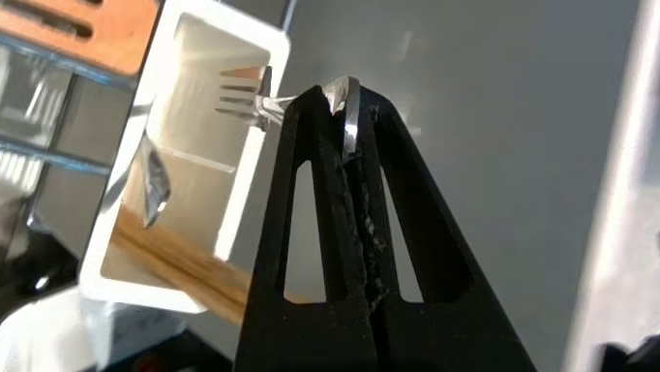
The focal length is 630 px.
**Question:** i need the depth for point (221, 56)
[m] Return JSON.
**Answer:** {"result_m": 0.350}

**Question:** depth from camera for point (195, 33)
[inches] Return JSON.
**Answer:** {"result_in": 12.9}

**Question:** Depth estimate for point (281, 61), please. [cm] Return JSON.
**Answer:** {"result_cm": 33.9}

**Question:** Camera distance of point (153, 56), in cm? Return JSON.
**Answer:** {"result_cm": 30.0}

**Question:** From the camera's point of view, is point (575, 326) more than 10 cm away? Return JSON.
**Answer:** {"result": true}

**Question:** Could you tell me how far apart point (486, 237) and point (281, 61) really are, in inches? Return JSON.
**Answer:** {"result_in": 6.2}

